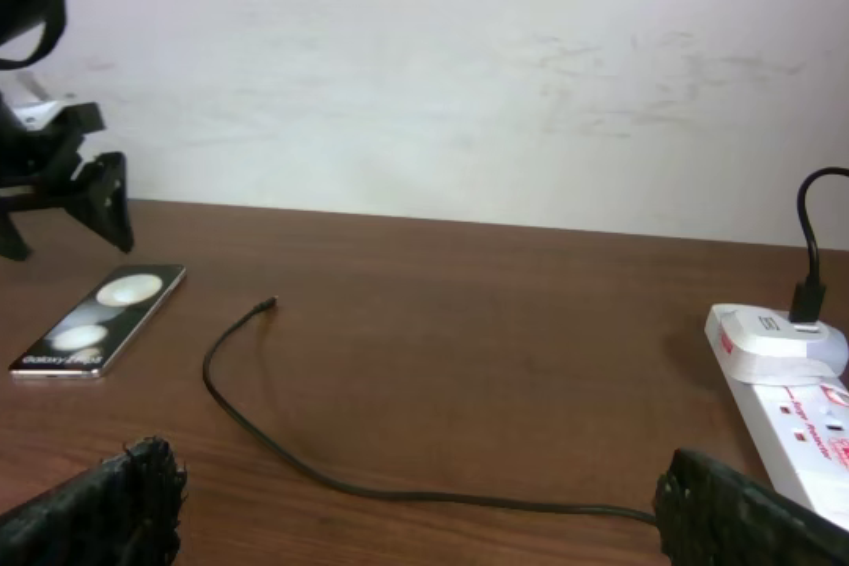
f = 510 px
At which pixel can you see a socket, and how far away, in centimeters?

807,395, 31.8 cm

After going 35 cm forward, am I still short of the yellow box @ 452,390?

This photo doesn't show any yellow box.

